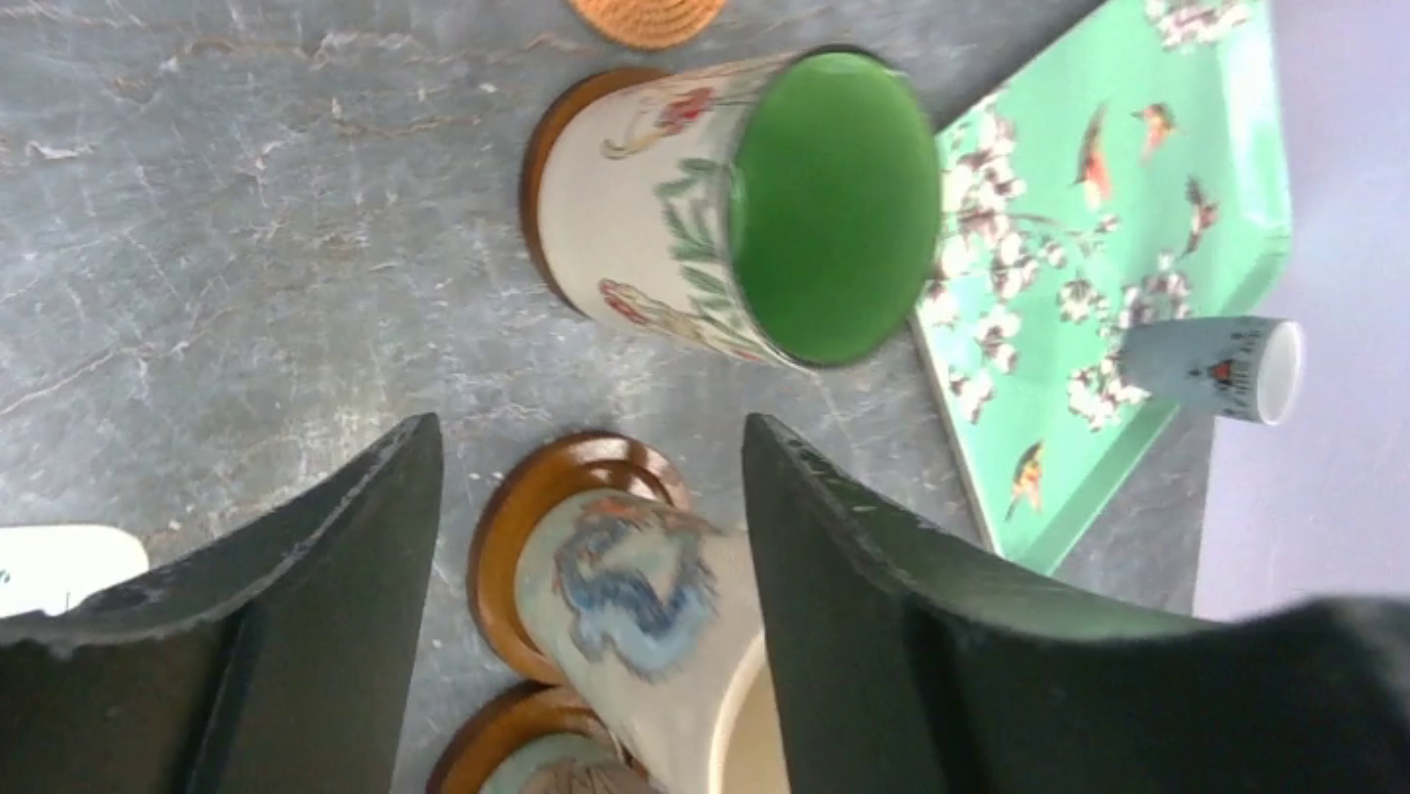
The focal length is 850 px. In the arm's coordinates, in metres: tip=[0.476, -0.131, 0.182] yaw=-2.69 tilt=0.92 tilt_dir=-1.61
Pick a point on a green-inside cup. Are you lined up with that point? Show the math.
Green-inside cup: at (777, 208)
Spot straight below the gripper: (325, 336)
Error right in the image ≈ 0.132 m
Error up in the image ≈ 0.045 m
Image right, in the arm's axes = (cos(yaw), sin(yaw)) = (cos(-2.69), sin(-2.69)) = (-0.900, -0.436)
Image up, in the arm's axes = (-sin(yaw), cos(yaw)) = (0.436, -0.900)
Move = error right · image right + error up · image up = 0.132 · (-0.900, -0.436) + 0.045 · (0.436, -0.900) = (-0.099, -0.098) m
Target = tip + move = (0.476, -0.131) + (-0.099, -0.098) = (0.377, -0.229) m
Distance to move = √((-0.099)² + (-0.098)²) = 0.139 m
Lined up (within 0.02 m)? 0.139 ≥ 0.02, so no
